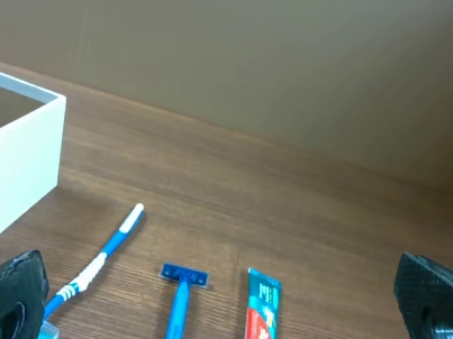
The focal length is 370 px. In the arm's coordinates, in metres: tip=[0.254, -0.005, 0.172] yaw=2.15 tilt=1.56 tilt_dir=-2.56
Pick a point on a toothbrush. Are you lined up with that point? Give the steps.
Toothbrush: at (78, 286)
Where the gripper would land if lowered straight down: below the picture
Offset right in the picture: about -0.066 m
Offset up in the picture: about 0.124 m
Picture right, in the arm's axes = (cos(yaw), sin(yaw)) = (cos(2.15), sin(2.15)) = (-0.547, 0.837)
Picture up, in the arm's axes = (-sin(yaw), cos(yaw)) = (-0.837, -0.547)
Move = offset right * picture right + offset up * picture up = -0.066 * (-0.547, 0.837) + 0.124 * (-0.837, -0.547) = (-0.068, -0.123) m
Goal = tip + move = (0.254, -0.005) + (-0.068, -0.123) = (0.186, -0.128) m
Distance to move = sqrt((-0.068)^2 + (-0.123)^2) = 0.141 m
Lined up (within 0.02 m)? 0.141 >= 0.02, so no
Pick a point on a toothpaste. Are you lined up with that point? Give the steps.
Toothpaste: at (264, 287)
Where the gripper would land if lowered straight down: below the picture
Offset right in the picture: about 0.085 m
Offset up in the picture: about 0.167 m
Picture right, in the arm's axes = (cos(yaw), sin(yaw)) = (cos(2.15), sin(2.15)) = (-0.547, 0.837)
Picture up, in the arm's axes = (-sin(yaw), cos(yaw)) = (-0.837, -0.547)
Move = offset right * picture right + offset up * picture up = 0.085 * (-0.547, 0.837) + 0.167 * (-0.837, -0.547) = (-0.186, -0.020) m
Goal = tip + move = (0.254, -0.005) + (-0.186, -0.020) = (0.068, -0.025) m
Distance to move = sqrt((-0.186)^2 + (-0.020)^2) = 0.187 m
Lined up (within 0.02 m)? 0.187 >= 0.02, so no
